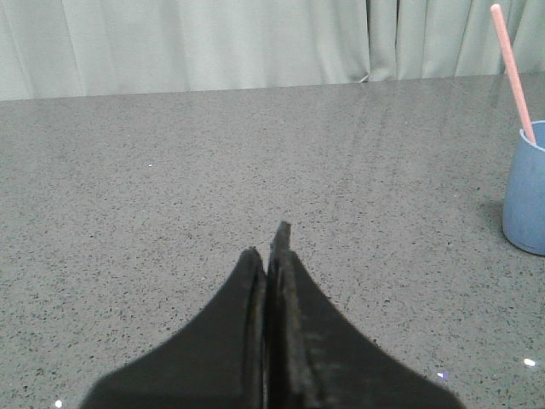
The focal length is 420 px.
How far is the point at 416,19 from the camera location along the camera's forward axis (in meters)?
0.766

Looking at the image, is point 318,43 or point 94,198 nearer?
point 94,198

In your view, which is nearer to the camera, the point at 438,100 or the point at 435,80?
the point at 438,100

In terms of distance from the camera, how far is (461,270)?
37.0cm

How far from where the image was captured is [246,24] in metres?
0.731

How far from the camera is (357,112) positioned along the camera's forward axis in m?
0.683

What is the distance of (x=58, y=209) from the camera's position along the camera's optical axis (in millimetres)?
455

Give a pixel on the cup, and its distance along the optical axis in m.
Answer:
(526, 195), 0.364 m

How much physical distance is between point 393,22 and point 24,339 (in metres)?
0.730

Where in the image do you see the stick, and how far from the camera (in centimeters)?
(513,71), 34.9 centimeters

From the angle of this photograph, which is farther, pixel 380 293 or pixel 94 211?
pixel 94 211

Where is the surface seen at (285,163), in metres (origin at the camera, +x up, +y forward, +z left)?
(0.029, 0.540, -0.016)

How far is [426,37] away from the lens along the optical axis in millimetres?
790

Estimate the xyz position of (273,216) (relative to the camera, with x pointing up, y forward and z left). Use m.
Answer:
(-0.033, 0.439, -0.001)

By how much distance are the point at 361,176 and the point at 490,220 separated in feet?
0.481

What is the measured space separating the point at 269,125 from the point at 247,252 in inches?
21.08

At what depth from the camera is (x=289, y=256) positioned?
11.2 cm

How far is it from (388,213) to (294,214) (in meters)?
0.100

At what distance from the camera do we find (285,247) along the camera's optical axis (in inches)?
4.66
